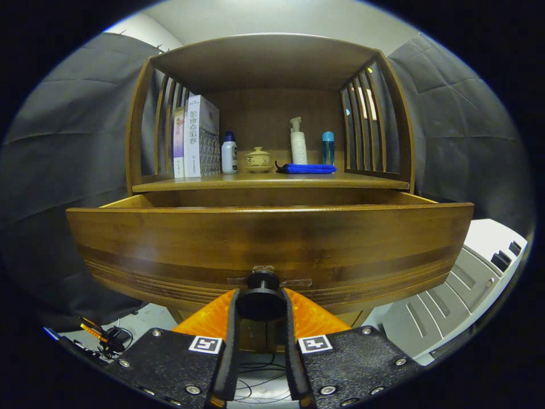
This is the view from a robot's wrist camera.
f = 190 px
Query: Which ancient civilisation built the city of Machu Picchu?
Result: The Inca
Query: Report the depth value at the point @ (265, 238). A rough figure will do.
Result: 15 cm
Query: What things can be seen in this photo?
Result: There is a wooden cabinet with an open drawer, some books, a few bottles, a small lidded pot, a blue item, dark curtains and a gripper.
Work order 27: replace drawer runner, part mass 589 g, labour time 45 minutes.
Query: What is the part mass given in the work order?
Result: The part mass is given as 589 g.
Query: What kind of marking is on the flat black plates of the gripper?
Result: Black and white square markers
Query: Tell me how far it is between the surface at (272, 168) and the point @ (265, 238). A rough figure will do.
Result: 39 cm
Query: Tell me the distance between the camera and the surface at (261, 81). A rough figure will do.
Result: 48 cm
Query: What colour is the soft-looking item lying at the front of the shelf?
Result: Bright blue
Query: The surface at (318, 115) — depth? A rough figure will do.
Result: 56 cm
